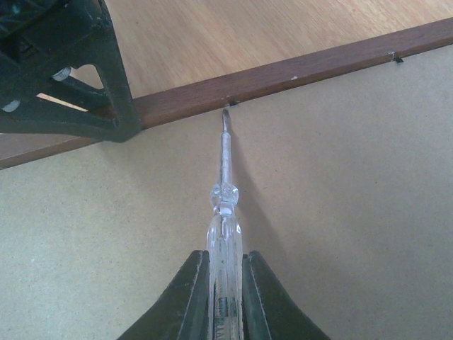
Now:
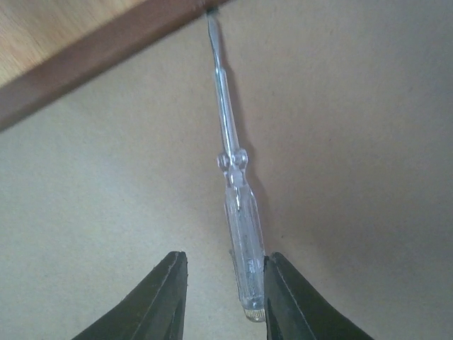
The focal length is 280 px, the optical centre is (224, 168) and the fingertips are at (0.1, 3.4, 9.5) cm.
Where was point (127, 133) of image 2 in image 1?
[143, 184]
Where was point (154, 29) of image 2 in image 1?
[187, 107]
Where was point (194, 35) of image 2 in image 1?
[216, 117]
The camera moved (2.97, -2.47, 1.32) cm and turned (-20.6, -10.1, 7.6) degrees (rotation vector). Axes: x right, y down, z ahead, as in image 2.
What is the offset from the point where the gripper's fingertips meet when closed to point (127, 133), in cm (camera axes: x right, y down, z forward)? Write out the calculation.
Same point in image 1: (143, 184)
Lens distortion: small
Corrected for the turn = (143, 184) rotated by (20.6, 10.1, -7.6) degrees = (189, 90)
Shift in x = 189 - 127 = 62 px
Pixels from centre = 189 - 224 = -35 px
Depth = (focal length * move right - pixels from centre * move ahead) / shift = (280 * 2.97 - (-35) * 1.32) / 62 = (831.6 - (-46.2)) / 62 = 877.8 / 62 = 14.2 cm
Right of the camera = (x - centre x) * depth / focal length = (127 - 224) * 14.2 / 280 = -4.9 cm
Down from the camera = (y - centre y) * depth / focal length = (133 - 168) * 14.2 / 280 = -1.8 cm
From the fingertips = (right, down, depth) - fingertips = (-4.9, -1.8, 14.2) - (0.1, 3.4, 9.5) = (-5.0, -5.2, 4.7) cm
Is that point where the fingertips would close? no
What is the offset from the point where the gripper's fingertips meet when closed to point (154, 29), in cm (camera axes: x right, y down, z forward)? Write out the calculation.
Same point in image 1: (187, 107)
Lens distortion: small
Corrected for the turn = (187, 107) rotated by (20.6, 10.1, -7.6) degrees = (219, -8)
Shift in x = 219 - 154 = 65 px
Pixels from centre = 219 - 224 = -5 px
Depth = (focal length * move right - pixels from centre * move ahead) / shift = (280 * 2.97 - (-5) * 1.32) / 65 = (831.6 - (-6.6)) / 65 = 838.2 / 65 = 12.9 cm
Right of the camera = (x - centre x) * depth / focal length = (154 - 224) * 12.9 / 280 = -3.2 cm
Down from the camera = (y - centre y) * depth / focal length = (29 - 168) * 12.9 / 280 = -6.4 cm
From the fingertips = (right, down, depth) - fingertips = (-3.2, -6.4, 12.9) - (0.1, 3.4, 9.5) = (-3.3, -9.8, 3.4) cm
Is that point where the fingertips would close? no
